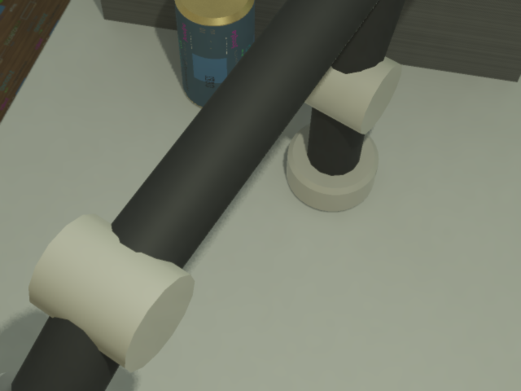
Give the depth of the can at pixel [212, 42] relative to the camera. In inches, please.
About 28.7 in.
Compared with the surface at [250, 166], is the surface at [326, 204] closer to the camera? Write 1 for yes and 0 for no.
0
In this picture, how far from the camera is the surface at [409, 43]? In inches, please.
About 32.1 in.
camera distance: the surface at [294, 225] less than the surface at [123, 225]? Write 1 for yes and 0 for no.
0
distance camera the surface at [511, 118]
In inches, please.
About 32.0 in.
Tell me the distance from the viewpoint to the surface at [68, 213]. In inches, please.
About 29.7 in.
